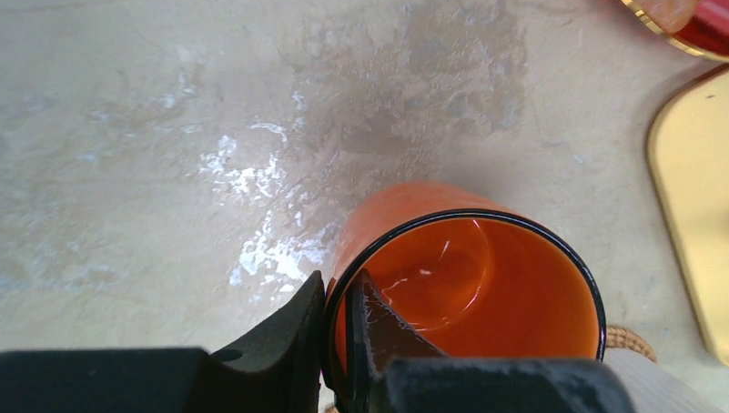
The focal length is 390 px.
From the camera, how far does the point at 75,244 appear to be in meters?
0.23

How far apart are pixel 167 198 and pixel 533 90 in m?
0.23

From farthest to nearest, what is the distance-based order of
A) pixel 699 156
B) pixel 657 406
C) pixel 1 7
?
pixel 699 156 > pixel 657 406 > pixel 1 7

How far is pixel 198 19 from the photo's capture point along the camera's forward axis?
8.31 inches

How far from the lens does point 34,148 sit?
0.21 metres

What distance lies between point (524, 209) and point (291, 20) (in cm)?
18.4

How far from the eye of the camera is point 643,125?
25.4cm

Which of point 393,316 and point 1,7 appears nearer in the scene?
point 393,316

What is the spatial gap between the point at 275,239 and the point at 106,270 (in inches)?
4.07

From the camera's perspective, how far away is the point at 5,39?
20.2cm

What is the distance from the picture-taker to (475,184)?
0.25 meters

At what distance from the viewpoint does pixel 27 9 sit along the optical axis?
0.20 meters

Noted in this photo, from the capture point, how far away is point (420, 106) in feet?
0.77

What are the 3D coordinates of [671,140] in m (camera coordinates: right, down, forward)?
(0.201, -0.043, 0.255)

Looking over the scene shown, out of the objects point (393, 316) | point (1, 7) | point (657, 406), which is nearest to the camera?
point (393, 316)

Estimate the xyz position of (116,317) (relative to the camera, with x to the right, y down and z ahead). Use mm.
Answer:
(-155, 70, 240)

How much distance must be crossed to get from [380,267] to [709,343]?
28.5 centimetres

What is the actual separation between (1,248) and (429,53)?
0.27 m

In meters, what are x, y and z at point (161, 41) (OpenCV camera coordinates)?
(-0.111, -0.090, 0.211)

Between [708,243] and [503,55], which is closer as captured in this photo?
[503,55]

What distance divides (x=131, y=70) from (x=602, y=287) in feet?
1.09

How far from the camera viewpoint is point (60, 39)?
0.674 feet

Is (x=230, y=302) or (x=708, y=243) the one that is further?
(x=708, y=243)
